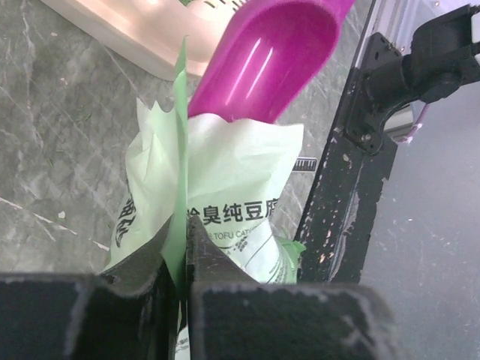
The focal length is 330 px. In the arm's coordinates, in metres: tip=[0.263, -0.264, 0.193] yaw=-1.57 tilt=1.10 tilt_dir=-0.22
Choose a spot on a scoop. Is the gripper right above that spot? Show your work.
Scoop: pixel (280, 37)
Where the gripper would land: (117, 228)
Offset right in the picture ≈ 0.050 m
Offset up in the picture ≈ 0.101 m
Picture right, in the arm's axes = (cos(yaw), sin(yaw)) = (cos(-1.57), sin(-1.57)) = (0.001, -1.000)
Picture up, in the arm's axes = (-sin(yaw), cos(yaw)) = (1.000, 0.001)
Move = offset right × picture right + offset up × picture up = 0.050 × (0.001, -1.000) + 0.101 × (1.000, 0.001) = (0.101, -0.050) m
New position = tip + move = (0.263, -0.264) + (0.101, -0.050) = (0.364, -0.314) m
Distance to move = √(0.101² + (-0.050)²) = 0.113 m
Lined up (within 0.02 m)? 0.113 ≥ 0.02, so no
